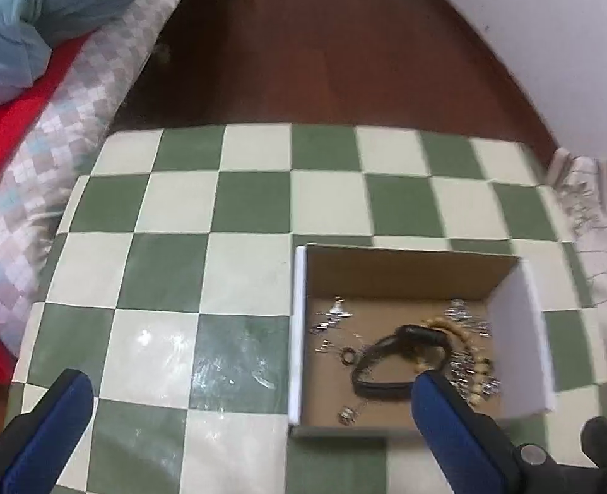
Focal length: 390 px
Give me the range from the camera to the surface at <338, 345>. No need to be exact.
Approximately 30 cm.
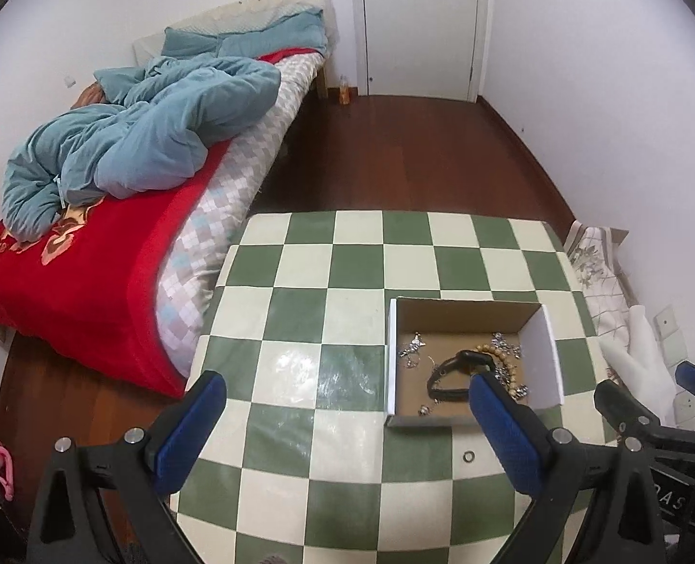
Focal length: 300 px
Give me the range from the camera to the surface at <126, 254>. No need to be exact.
Approximately 39 cm.
